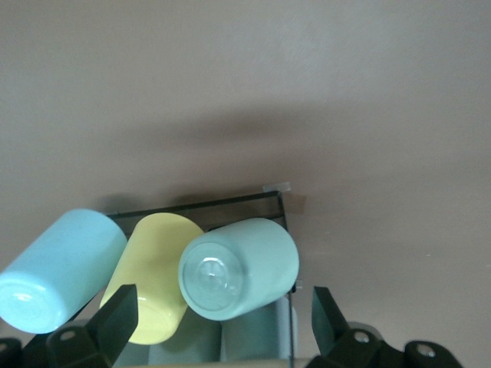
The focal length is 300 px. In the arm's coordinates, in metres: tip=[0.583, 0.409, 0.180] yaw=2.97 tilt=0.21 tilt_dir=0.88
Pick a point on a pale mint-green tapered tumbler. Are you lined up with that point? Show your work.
Pale mint-green tapered tumbler: at (238, 267)
Going straight down, the gripper lands at: (235, 263)
Error right in the image ≈ 0.001 m
Error up in the image ≈ -0.003 m
Image right, in the arm's axes = (cos(yaw), sin(yaw)) = (cos(2.97), sin(2.97)) = (-0.985, 0.171)
Image up, in the arm's axes = (-sin(yaw), cos(yaw)) = (-0.171, -0.985)
Move = error right · image right + error up · image up = 0.001 · (-0.985, 0.171) + (-0.003) · (-0.171, -0.985) = (0.000, 0.003) m
Target = tip + move = (0.583, 0.409) + (0.000, 0.003) = (0.583, 0.412) m
Length of the move = √(0.000² + 0.003²) = 0.003 m
Lined up (within 0.02 m)? 0.003 < 0.02, so yes
